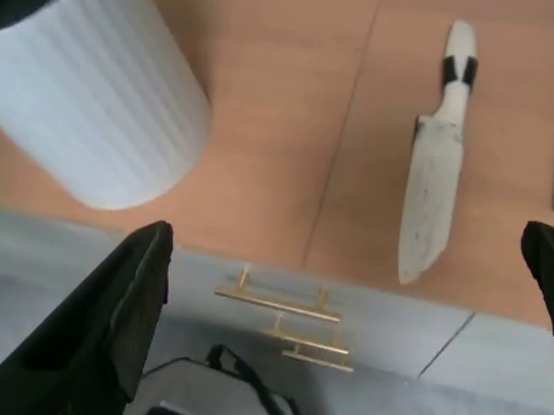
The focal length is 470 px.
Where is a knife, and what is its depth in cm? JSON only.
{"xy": [436, 174], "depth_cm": 41.0}
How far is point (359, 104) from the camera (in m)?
0.462
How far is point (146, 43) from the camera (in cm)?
33.0
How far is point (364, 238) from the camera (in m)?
0.409
